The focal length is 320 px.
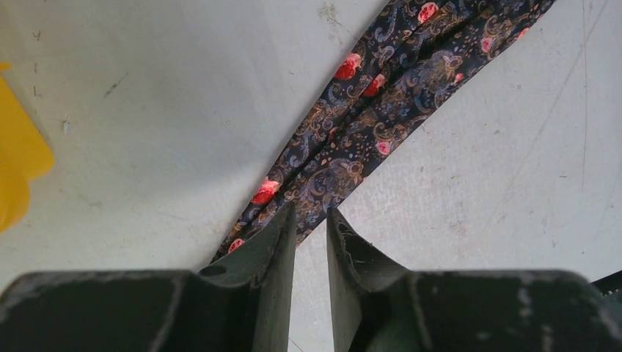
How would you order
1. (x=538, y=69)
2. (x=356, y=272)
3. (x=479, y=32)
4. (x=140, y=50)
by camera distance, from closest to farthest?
(x=356, y=272)
(x=140, y=50)
(x=479, y=32)
(x=538, y=69)

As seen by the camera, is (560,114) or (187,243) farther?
(560,114)

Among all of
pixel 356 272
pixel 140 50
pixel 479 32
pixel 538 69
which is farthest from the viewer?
pixel 538 69

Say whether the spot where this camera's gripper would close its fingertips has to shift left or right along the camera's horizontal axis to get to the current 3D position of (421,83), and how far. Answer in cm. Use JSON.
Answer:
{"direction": "right", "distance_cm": 6.7}

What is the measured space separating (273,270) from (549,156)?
238 millimetres

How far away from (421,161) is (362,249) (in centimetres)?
13.6

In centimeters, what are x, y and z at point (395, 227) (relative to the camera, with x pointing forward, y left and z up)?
(22.2, -5.8, -3.6)

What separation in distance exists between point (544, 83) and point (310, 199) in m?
0.181

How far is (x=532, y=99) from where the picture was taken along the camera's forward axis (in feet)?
0.713

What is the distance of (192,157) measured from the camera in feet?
0.591

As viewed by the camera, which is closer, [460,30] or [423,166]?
[460,30]

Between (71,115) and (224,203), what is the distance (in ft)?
0.300

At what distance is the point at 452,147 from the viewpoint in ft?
0.703

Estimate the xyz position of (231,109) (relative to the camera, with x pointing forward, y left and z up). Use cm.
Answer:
(17.8, 4.6, 3.8)

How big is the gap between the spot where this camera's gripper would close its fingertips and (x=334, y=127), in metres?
0.065

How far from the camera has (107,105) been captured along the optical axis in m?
0.164

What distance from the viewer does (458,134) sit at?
0.697 feet

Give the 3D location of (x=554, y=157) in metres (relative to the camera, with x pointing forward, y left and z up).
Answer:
(0.235, -0.182, 0.015)

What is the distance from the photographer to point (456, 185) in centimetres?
22.3

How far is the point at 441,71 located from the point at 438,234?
115 mm

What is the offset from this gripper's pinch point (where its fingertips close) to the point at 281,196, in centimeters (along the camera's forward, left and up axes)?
(4.3, 1.7, 0.6)

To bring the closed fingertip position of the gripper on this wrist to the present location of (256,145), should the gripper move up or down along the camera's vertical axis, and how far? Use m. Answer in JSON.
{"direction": "up", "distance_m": 0.036}

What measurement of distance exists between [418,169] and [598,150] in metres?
0.154

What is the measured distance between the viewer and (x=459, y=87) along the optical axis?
0.197 metres

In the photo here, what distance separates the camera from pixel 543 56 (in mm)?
210

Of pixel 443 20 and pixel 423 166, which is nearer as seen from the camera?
pixel 443 20

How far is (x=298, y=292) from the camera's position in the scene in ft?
0.718
